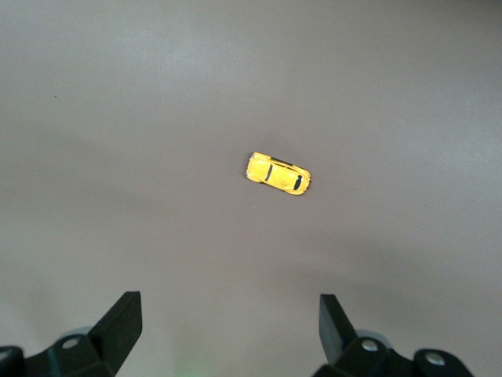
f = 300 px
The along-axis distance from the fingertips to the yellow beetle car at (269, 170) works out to 13 inches.
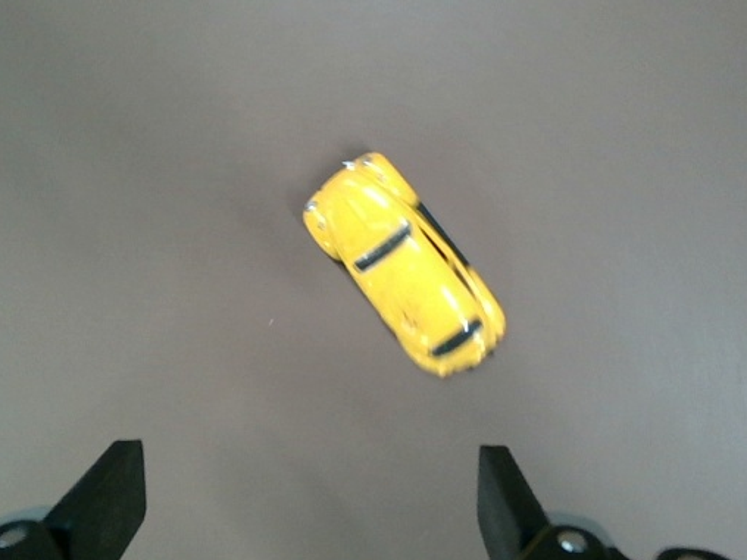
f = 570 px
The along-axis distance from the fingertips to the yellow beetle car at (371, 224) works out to 3 inches.
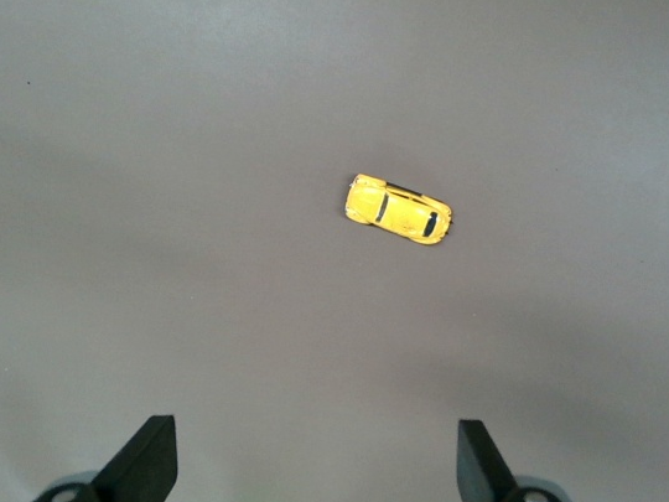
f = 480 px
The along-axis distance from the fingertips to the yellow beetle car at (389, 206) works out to 12 inches.
